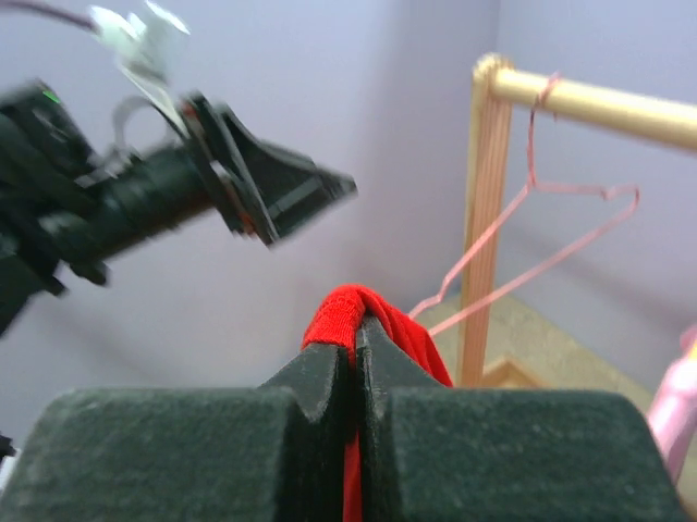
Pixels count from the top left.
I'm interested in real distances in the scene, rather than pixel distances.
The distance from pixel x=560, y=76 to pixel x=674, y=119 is four hundred seventy-six millimetres.
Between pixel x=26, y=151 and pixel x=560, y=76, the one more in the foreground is pixel x=26, y=151.
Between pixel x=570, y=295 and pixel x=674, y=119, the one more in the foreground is pixel x=674, y=119.
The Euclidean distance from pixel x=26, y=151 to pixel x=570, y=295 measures eight hundred eighty-one millimetres.
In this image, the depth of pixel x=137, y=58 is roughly two hundred sixty millimetres.
